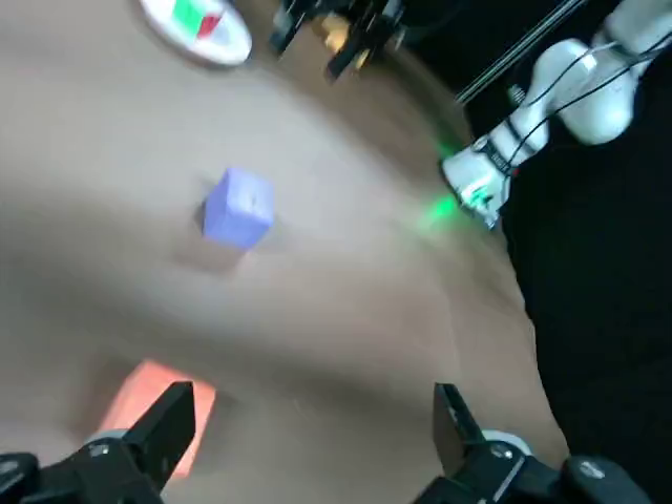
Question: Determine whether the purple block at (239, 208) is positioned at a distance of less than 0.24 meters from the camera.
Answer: No

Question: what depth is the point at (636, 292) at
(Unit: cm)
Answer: About 78.5 centimeters

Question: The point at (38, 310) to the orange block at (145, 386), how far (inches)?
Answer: About 4.7 inches

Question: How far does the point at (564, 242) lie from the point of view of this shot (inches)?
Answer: About 37.8 inches

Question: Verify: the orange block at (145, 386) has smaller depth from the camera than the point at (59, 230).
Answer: Yes

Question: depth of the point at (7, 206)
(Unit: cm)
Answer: About 35.4 centimeters

